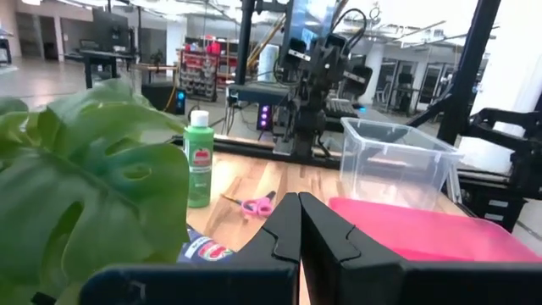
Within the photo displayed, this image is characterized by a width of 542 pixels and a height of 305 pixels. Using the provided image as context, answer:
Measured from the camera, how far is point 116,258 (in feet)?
0.39

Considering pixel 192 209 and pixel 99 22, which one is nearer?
pixel 192 209

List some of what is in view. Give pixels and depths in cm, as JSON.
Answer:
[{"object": "scissors", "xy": [257, 206], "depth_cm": 49.4}, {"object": "green bottle", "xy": [199, 161], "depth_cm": 45.2}]

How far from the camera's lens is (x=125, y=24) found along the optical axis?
4.13 meters

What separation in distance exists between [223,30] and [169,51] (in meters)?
1.08

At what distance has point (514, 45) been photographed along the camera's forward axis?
9.852 ft

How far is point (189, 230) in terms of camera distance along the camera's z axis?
33.6 centimetres

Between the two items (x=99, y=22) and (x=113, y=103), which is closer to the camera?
(x=113, y=103)

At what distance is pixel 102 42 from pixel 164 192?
4891mm

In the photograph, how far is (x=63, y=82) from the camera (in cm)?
471.6

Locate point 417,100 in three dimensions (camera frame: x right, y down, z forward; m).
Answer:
(2.537, -0.967, 4.812)

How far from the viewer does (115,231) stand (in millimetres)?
123

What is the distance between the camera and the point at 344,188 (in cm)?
61.6

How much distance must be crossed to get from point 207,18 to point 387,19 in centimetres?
309.5

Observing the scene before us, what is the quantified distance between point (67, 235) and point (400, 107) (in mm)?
5237

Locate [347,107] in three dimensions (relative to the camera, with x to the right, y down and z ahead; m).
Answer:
(0.387, -0.250, 1.430)

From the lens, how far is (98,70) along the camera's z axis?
436.4 centimetres
